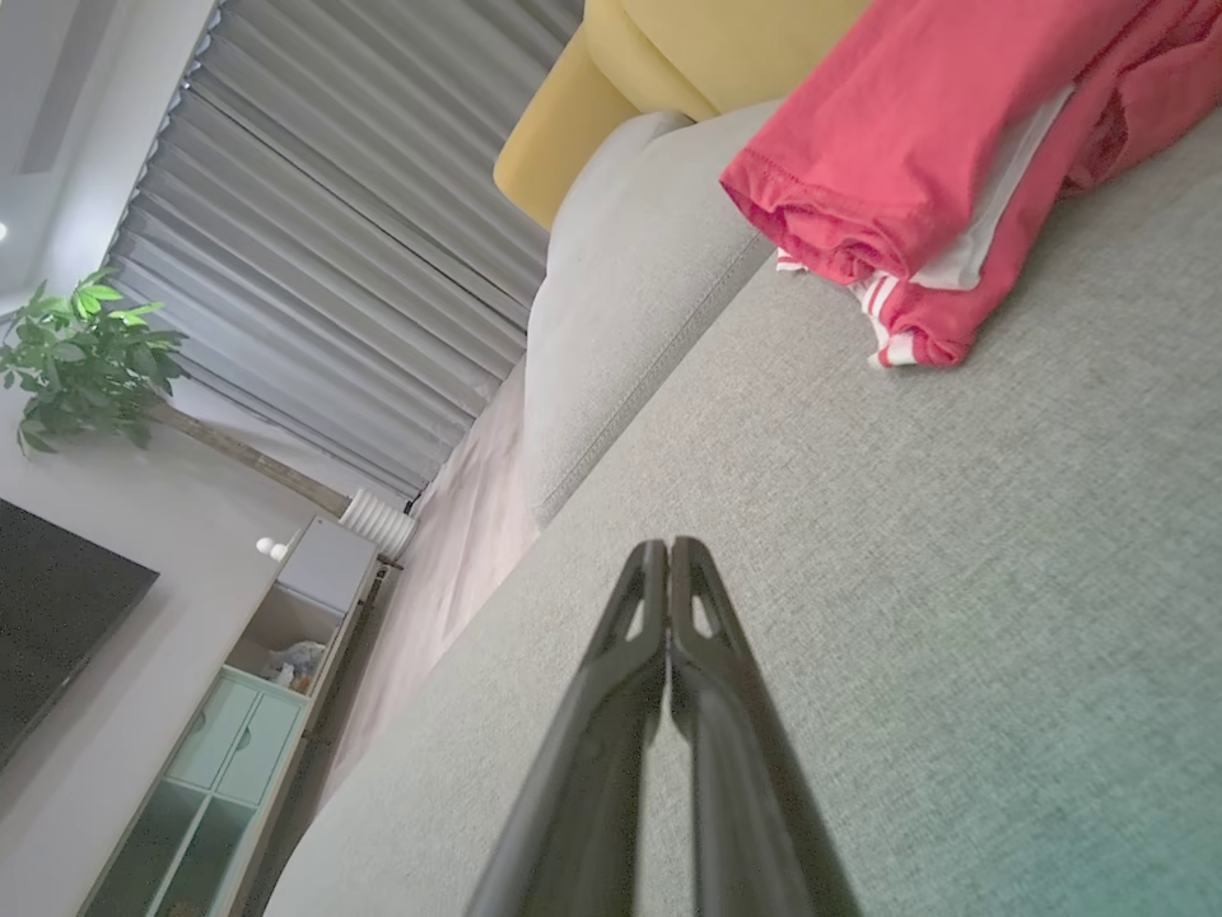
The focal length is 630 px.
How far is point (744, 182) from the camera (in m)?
0.271
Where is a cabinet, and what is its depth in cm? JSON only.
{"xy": [255, 712], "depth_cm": 213.3}
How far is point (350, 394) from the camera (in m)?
3.721
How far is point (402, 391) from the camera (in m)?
3.752
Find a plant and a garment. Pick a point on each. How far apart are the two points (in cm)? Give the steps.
Plant: pixel (89, 357), depth ≈ 265.8 cm
Garment: pixel (968, 142), depth ≈ 17.7 cm
Offset across the image ≈ 265.4 cm
Depth offset = 265.8 - 17.7 = 248.1 cm
Distance = √(offset across the image² + depth offset²) = √(265.4² + 248.1²) = 363.3 cm
